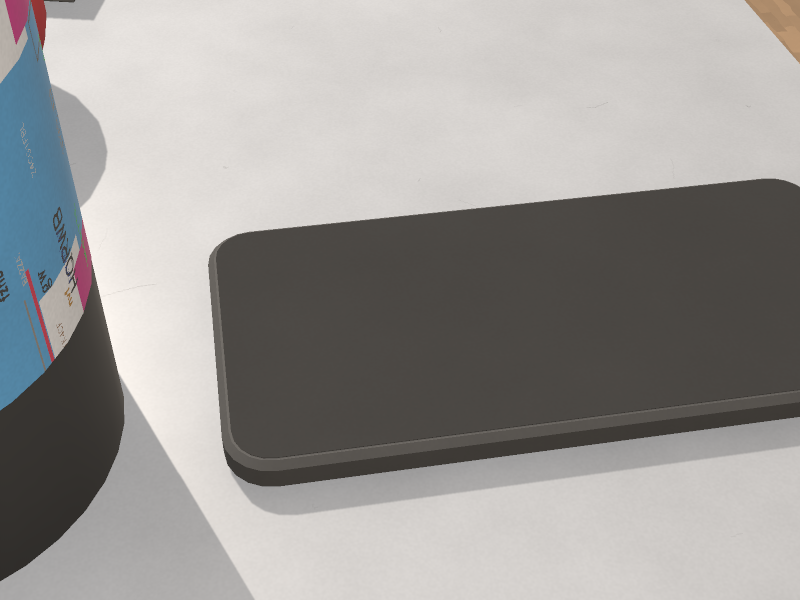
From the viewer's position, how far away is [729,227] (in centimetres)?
27.6

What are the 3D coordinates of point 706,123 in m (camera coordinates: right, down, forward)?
(0.087, -0.050, 0.322)

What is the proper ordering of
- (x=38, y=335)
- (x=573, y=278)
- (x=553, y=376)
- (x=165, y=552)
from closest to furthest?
(x=38, y=335)
(x=165, y=552)
(x=553, y=376)
(x=573, y=278)

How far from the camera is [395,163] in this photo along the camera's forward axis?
12.08 inches

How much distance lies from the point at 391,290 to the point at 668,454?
7.1 centimetres

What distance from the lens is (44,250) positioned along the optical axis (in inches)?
7.35

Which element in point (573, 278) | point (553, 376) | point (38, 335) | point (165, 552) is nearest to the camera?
point (38, 335)

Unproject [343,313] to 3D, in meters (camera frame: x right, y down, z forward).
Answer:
(-0.013, 0.003, 0.253)

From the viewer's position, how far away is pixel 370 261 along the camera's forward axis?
0.265 metres

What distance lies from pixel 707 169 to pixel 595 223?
4.9 cm

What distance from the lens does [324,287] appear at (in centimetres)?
25.9

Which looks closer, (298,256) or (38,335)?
(38,335)

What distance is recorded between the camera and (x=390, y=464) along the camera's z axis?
0.746 ft

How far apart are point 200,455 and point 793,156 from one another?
0.183 metres

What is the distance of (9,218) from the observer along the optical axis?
175 millimetres

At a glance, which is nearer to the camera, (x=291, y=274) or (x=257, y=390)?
(x=257, y=390)

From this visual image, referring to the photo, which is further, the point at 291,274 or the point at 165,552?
the point at 291,274

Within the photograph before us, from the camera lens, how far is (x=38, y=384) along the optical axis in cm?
19.6

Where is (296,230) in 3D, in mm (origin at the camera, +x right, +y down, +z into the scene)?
(-25, -17, 273)

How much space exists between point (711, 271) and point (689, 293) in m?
0.010

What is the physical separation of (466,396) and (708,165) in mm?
116

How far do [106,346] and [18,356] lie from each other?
0.122 feet

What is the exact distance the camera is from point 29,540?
0.693 feet
